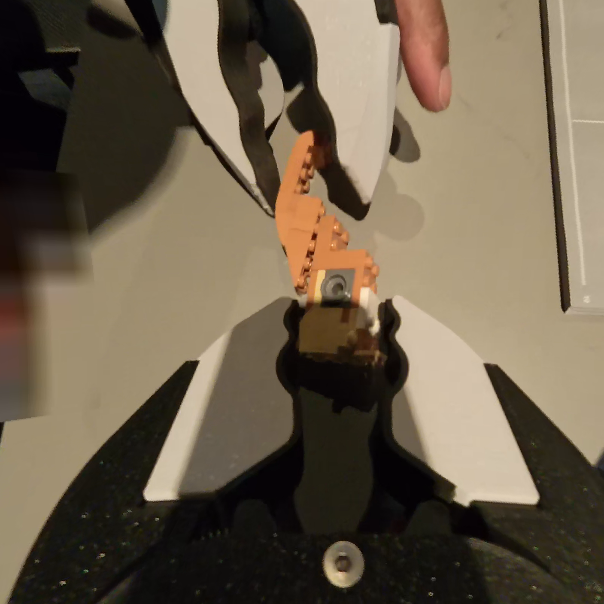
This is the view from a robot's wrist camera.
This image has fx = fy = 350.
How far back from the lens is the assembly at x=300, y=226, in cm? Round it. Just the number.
15
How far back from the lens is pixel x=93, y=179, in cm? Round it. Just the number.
19
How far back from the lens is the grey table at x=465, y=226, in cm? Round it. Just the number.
15
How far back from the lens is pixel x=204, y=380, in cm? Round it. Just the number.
9
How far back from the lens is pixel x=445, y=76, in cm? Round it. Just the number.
12
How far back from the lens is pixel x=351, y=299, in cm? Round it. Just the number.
13
